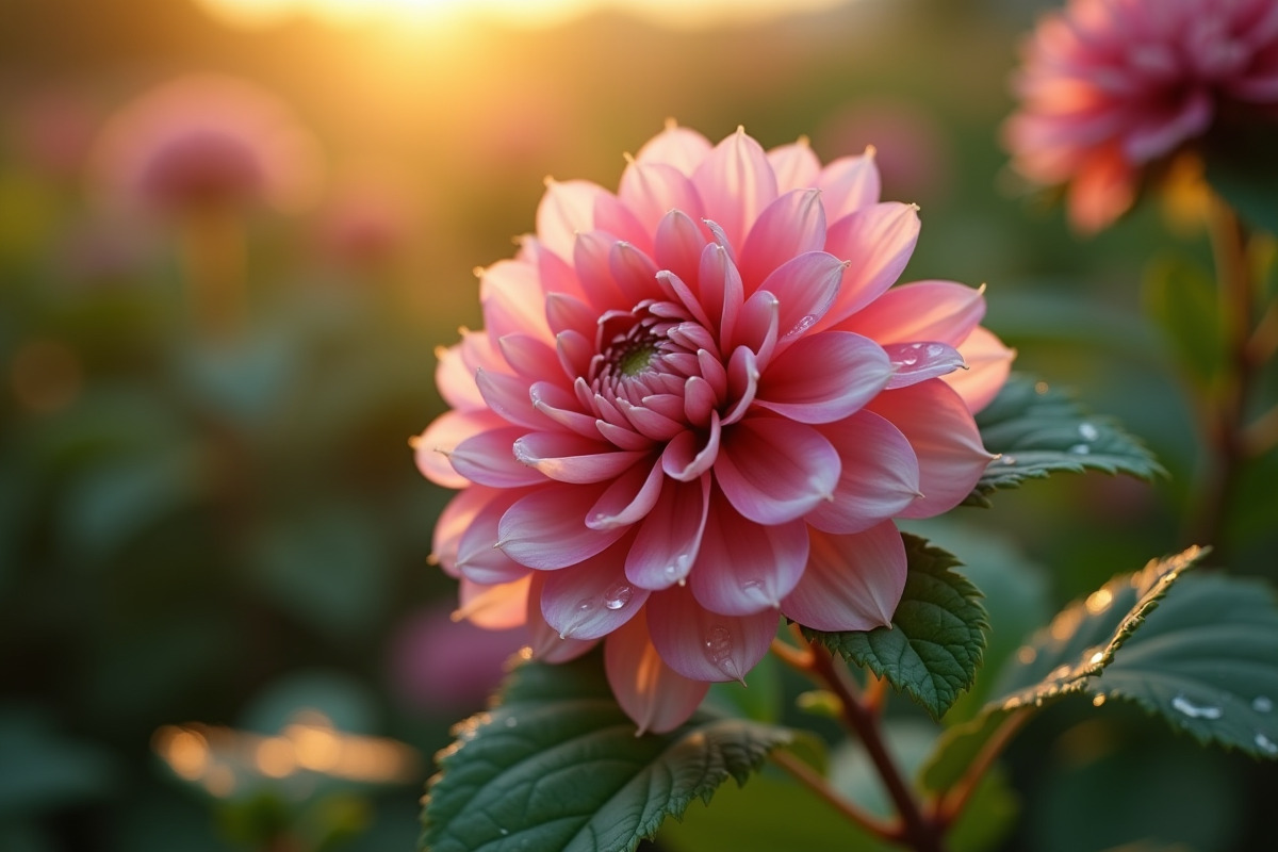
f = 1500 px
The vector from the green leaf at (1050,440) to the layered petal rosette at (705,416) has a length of 61 mm.
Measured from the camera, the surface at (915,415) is 249 mm away.
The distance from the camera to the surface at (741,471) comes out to 251 mm.
